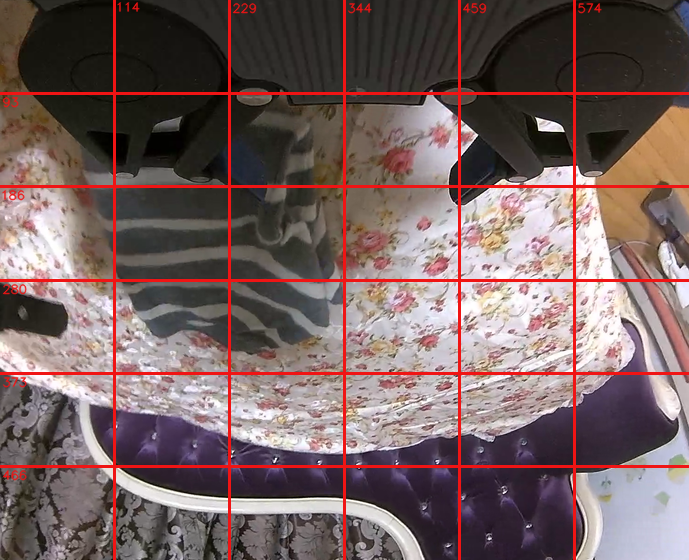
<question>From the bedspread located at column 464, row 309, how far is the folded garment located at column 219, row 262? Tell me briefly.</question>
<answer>Estimated: 247 millimeters.</answer>
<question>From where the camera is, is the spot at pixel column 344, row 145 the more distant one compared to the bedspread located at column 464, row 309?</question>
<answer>Nope</answer>
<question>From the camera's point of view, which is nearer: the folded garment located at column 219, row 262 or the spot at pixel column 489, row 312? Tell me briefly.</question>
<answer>The folded garment located at column 219, row 262 is closer to the camera.</answer>
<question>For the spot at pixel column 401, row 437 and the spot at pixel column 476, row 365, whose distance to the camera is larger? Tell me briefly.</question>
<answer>The more distant is the spot at pixel column 401, row 437.</answer>
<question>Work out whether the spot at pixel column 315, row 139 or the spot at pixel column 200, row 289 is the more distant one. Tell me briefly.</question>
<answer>The spot at pixel column 200, row 289 is further.</answer>
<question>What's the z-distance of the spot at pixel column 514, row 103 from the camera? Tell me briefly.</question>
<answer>Somewhere near 58 millimeters.</answer>
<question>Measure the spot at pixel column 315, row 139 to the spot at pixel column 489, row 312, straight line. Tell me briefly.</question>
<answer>roughly 259 millimeters</answer>
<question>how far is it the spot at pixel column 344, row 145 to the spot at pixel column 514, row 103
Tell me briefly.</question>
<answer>It comes to 173 millimeters.</answer>
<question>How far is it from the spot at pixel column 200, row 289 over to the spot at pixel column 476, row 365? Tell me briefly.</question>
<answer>Just about 349 millimeters.</answer>
